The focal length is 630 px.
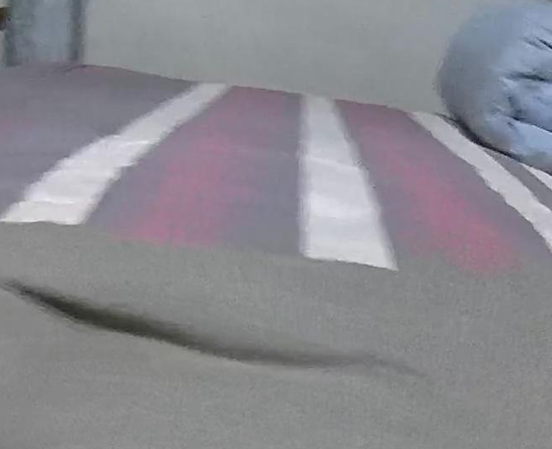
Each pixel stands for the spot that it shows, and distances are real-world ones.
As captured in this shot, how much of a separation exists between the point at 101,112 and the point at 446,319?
1.858 feet

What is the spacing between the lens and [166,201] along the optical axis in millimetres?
441

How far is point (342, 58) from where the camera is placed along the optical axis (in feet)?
5.554

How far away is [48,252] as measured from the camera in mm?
238

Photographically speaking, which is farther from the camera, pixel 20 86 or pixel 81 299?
pixel 20 86

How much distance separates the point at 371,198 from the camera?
50.8 centimetres

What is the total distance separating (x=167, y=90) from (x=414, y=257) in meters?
0.713

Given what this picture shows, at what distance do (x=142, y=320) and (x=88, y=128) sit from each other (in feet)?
1.555

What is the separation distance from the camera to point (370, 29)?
1.678m

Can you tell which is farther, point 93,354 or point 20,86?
point 20,86

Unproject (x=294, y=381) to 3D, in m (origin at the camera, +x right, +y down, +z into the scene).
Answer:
(0.007, 0.058, 0.229)

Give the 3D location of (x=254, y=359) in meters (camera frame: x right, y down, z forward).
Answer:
(-0.008, 0.051, 0.236)

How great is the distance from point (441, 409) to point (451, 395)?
0.014m

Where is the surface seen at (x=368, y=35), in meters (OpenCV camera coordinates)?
(0.264, -0.529, 1.681)

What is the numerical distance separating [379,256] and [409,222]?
0.086 metres

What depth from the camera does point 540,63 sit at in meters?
0.823

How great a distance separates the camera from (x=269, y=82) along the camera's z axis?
1706 millimetres

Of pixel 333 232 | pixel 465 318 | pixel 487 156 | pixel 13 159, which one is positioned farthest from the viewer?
pixel 487 156

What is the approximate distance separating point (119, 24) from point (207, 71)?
0.277m

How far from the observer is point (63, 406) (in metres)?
0.177

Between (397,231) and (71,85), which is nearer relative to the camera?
(397,231)

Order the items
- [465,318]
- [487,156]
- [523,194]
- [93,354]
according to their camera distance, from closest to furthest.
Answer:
[93,354]
[465,318]
[523,194]
[487,156]

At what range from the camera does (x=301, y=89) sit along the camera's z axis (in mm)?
1712
